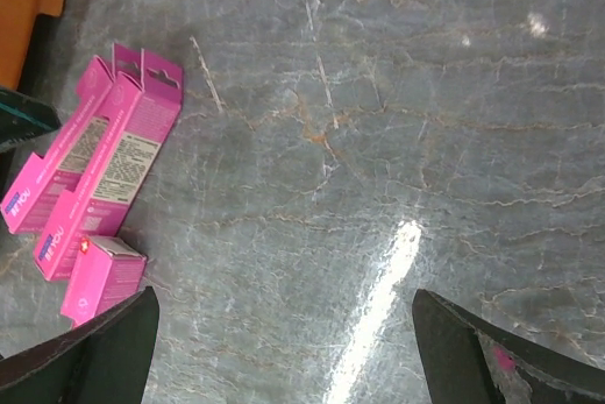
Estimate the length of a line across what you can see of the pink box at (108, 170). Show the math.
True span ~ 18.1 cm
Endpoints: (51, 280), (166, 60)
Span in pixels = sqrt((166 - 51)**2 + (280 - 60)**2) = 248 px
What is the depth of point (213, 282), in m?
0.302
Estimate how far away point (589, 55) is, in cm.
19.7
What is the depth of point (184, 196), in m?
0.320
